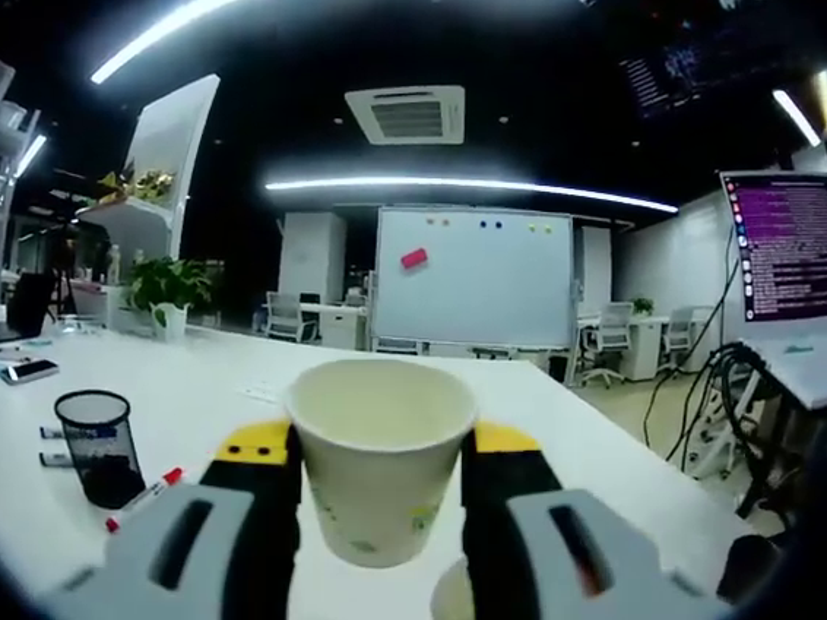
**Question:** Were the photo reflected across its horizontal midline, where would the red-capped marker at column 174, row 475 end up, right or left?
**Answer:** Left

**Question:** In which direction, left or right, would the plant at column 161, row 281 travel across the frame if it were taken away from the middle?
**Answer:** Left

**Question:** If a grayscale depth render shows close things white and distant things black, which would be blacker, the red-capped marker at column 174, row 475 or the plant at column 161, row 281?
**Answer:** The plant

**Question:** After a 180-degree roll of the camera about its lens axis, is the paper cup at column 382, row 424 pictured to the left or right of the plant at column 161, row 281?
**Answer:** Left

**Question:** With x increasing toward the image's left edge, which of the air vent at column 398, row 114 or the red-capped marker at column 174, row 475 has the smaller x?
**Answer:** The air vent

